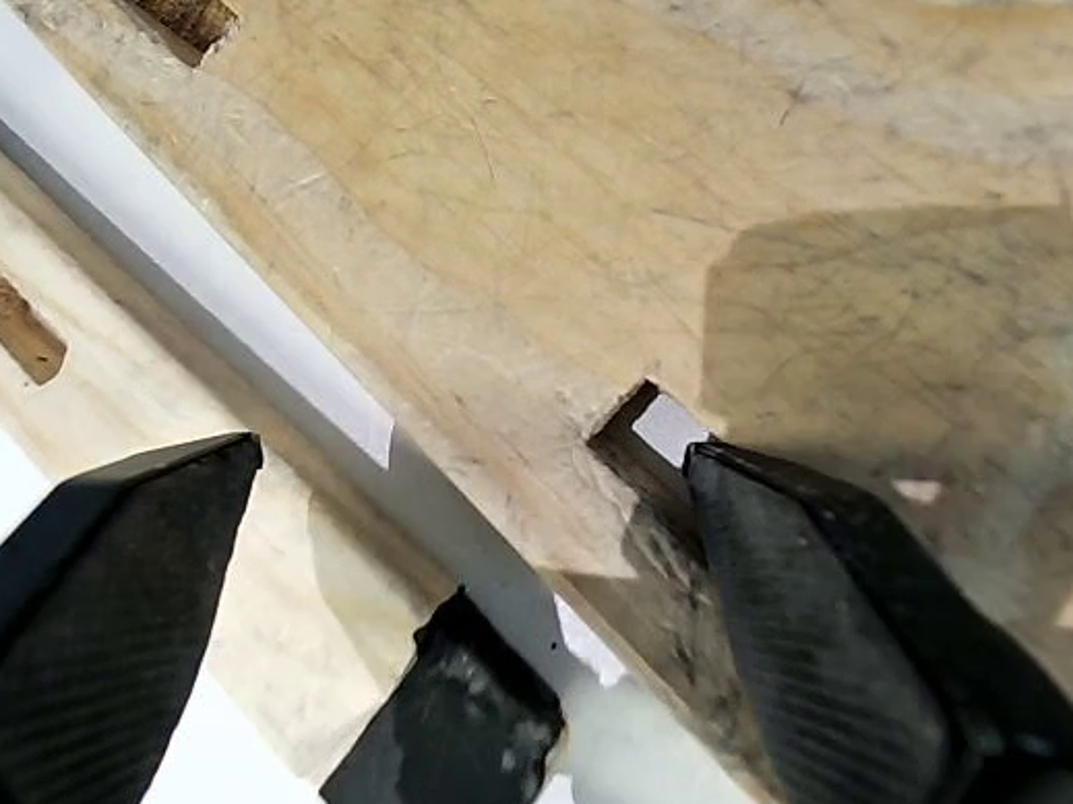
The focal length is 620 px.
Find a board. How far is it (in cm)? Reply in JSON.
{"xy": [89, 373], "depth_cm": 13.4}
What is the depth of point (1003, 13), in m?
0.092
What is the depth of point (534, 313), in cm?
10.0
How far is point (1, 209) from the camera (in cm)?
14.4
